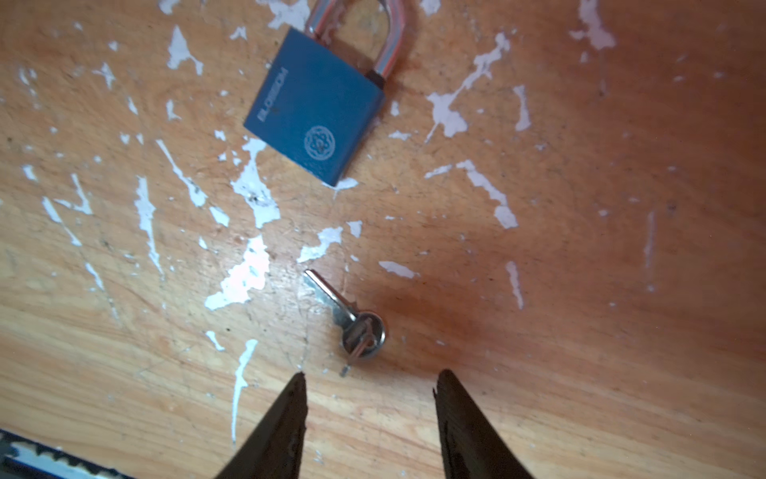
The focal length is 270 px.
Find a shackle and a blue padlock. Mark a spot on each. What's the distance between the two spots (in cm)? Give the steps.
Shackle: at (315, 35), depth ≈ 9.1 cm
Blue padlock: at (317, 103), depth ≈ 8.8 cm
Gap across the image ≈ 2.3 cm
Depth gap = 9.1 - 8.8 = 0.3 cm
Distance = √(gap across the image² + depth gap²) = √(2.3² + 0.3²) = 2.3 cm
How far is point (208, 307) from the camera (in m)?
0.117
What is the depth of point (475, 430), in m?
0.067
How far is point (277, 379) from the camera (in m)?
0.121
